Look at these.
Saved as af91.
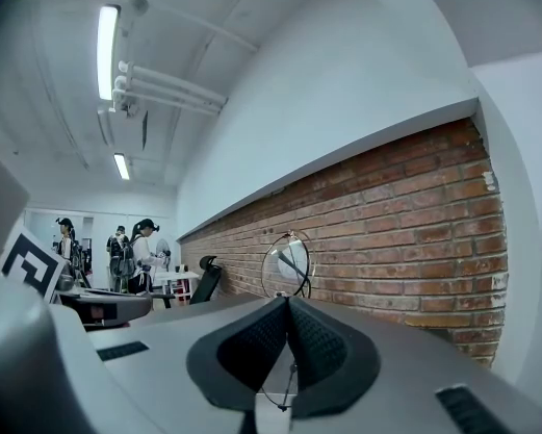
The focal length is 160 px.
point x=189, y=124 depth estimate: 234.5 cm
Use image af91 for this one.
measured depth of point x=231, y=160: 127.0 cm
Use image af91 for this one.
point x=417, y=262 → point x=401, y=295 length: 13.1 cm
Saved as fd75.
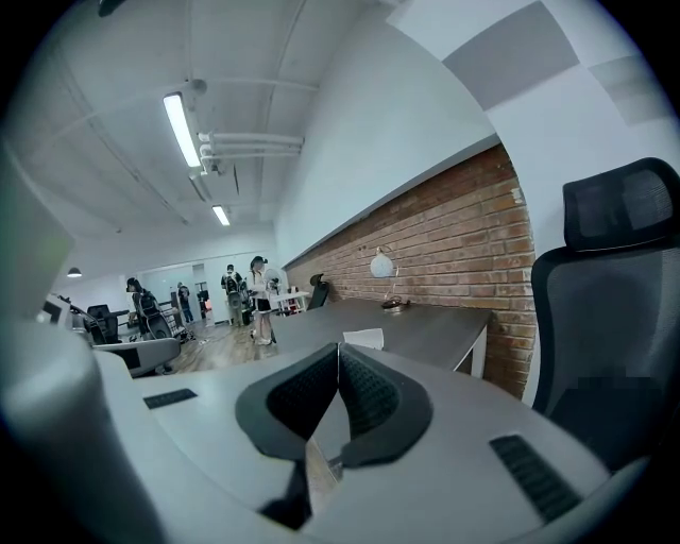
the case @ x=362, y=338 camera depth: 59.7 cm
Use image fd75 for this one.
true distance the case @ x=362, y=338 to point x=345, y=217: 94.9 cm
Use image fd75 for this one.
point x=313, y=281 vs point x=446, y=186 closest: point x=446, y=186
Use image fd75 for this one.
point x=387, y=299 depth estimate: 118.6 cm
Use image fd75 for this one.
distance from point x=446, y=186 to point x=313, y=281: 174.9 cm
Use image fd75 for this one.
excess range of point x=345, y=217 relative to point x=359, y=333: 63.3 cm
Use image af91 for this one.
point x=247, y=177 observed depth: 102.6 cm
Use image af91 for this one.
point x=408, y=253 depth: 40.5 cm
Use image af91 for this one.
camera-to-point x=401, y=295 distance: 40.2 cm
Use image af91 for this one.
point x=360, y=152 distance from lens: 52.4 cm
